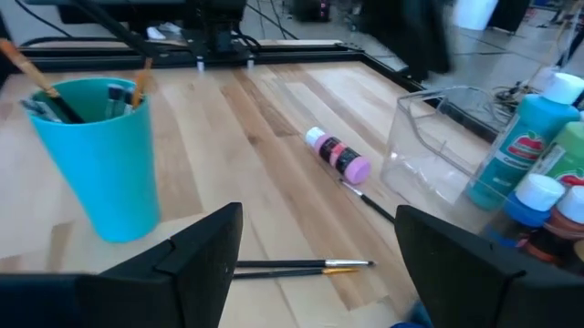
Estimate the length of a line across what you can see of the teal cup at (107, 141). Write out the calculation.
True size ≈ 14.2 cm
Edge pixels: (72, 80), (155, 226)
Size in pixels = sqrt((155 - 72)^2 + (226 - 80)^2) = 168 px
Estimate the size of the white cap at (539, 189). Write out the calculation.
True size ≈ 3.2 cm
Edge pixels: (527, 206), (549, 178)
Size in pixels = sqrt((549 - 527)^2 + (206 - 178)^2) = 36 px
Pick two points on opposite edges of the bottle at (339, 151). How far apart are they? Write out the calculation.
True size ≈ 3.2 cm
Edge pixels: (329, 163), (345, 145)
Size in pixels = sqrt((345 - 329)^2 + (163 - 145)^2) = 24 px
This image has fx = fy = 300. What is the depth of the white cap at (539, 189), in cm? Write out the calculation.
Distance from the camera = focal length * true size / size in pixels = 300 * 3.2 / 36 = 26.7 cm
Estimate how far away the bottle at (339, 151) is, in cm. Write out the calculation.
Distance from the camera = focal length * true size / size in pixels = 300 * 3.2 / 24 = 40.0 cm
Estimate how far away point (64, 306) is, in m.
0.036
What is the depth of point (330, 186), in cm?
37.3
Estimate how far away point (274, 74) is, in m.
0.639
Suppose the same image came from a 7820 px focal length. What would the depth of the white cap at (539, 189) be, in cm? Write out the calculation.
Distance from the camera = focal length * true size / size in pixels = 7820 * 3.2 / 36 = 695.1 cm
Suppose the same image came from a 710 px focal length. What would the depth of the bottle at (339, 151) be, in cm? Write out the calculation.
Distance from the camera = focal length * true size / size in pixels = 710 * 3.2 / 24 = 94.7 cm
